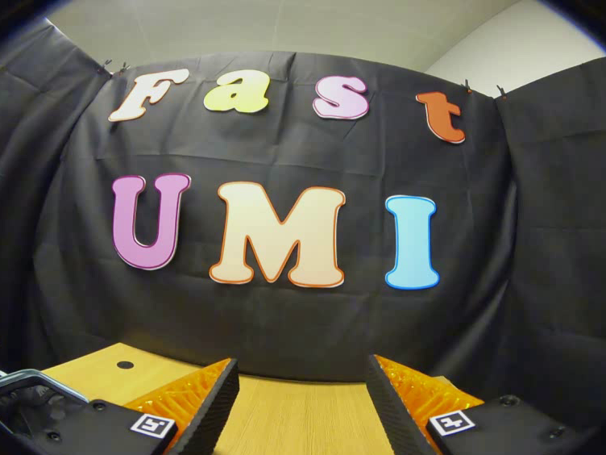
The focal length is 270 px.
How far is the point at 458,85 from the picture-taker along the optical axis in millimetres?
851

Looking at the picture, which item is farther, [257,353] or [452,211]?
[452,211]

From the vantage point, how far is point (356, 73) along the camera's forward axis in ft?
2.703

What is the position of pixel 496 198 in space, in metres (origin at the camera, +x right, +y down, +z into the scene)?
(0.719, -0.140, 0.758)

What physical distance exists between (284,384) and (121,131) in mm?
1103

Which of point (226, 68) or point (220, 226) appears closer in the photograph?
point (220, 226)

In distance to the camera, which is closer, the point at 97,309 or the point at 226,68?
the point at 97,309

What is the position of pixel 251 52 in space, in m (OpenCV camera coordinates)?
(-0.211, -0.832, 0.822)

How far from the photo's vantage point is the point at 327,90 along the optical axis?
0.800 meters

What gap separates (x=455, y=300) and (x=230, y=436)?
0.774 meters

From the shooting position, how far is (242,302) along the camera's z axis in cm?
65.7

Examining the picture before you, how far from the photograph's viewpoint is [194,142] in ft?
2.380

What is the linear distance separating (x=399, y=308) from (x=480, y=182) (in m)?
0.592

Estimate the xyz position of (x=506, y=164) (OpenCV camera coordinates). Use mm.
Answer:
(826, -310, 784)

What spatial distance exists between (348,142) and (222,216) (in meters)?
0.460

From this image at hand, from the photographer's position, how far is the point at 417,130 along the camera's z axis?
0.784 metres

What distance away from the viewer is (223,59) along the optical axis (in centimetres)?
80.6

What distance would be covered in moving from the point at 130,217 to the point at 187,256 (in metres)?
0.240

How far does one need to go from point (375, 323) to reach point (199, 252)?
21.66 inches

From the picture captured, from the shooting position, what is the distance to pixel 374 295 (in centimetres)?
68.6

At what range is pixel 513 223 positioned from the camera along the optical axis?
74.8cm
